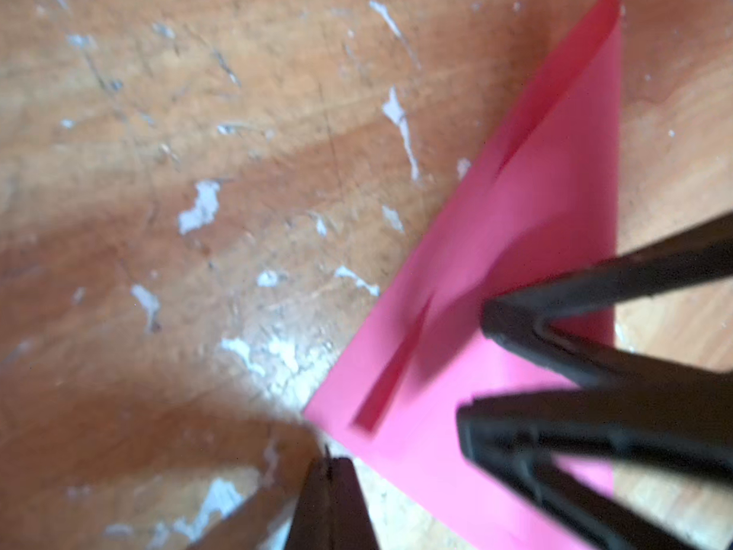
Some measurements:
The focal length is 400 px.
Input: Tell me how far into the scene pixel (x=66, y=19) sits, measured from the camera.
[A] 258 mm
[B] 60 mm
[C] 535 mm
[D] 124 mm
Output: B
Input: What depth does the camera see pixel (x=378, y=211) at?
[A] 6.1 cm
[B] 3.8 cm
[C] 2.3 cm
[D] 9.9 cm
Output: D
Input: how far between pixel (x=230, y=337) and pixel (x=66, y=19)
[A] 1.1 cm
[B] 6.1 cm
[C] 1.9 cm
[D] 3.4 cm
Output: B
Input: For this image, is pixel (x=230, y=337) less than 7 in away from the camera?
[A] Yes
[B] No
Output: A
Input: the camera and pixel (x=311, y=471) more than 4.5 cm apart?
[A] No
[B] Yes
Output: B
